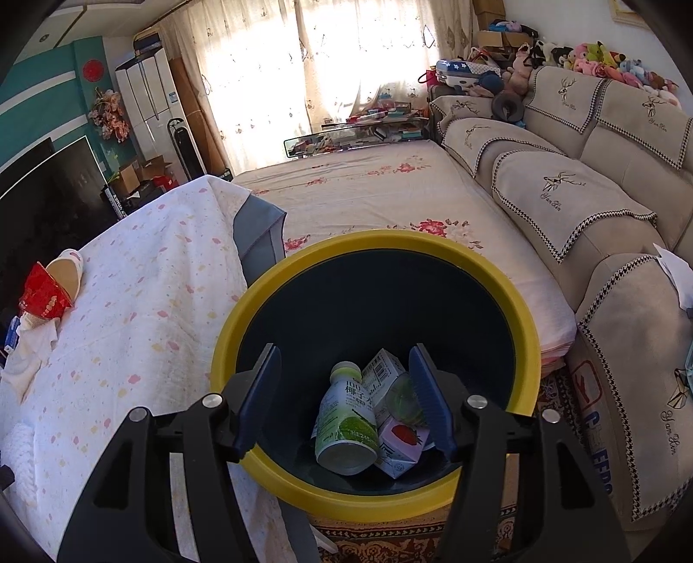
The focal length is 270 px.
quick q: the spot at pixel (150, 330) farther from cam than the spot at pixel (375, 220)?
Answer: No
Tell me if the spot at pixel (512, 111) is nearer to the camera than 2600 millimetres.
Answer: Yes
distance camera the spot at pixel (487, 222)
Reply in plain English.
Answer: The distance between the camera and the spot at pixel (487, 222) comes out to 1001 millimetres.
